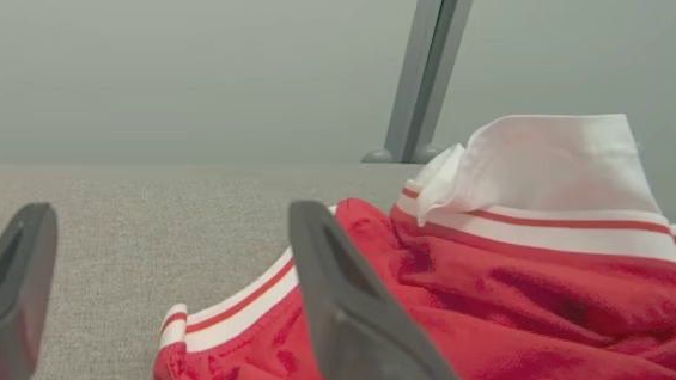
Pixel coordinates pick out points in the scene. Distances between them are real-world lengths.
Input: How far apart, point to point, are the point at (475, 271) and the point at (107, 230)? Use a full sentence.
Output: The straight-line distance between the point at (475, 271) and the point at (107, 230) is 0.193 meters.
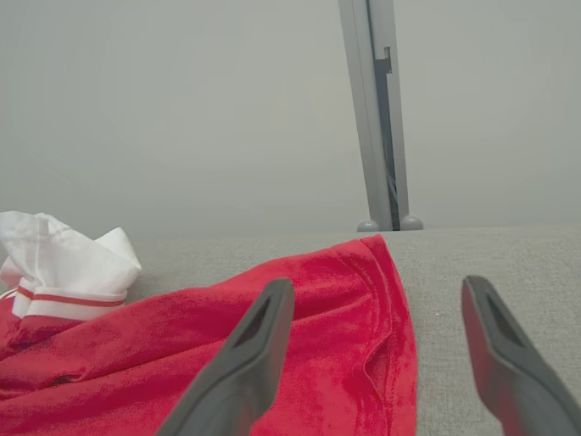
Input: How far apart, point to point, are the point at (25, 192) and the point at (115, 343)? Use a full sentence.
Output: The straight-line distance between the point at (25, 192) and the point at (115, 343) is 0.778 meters.
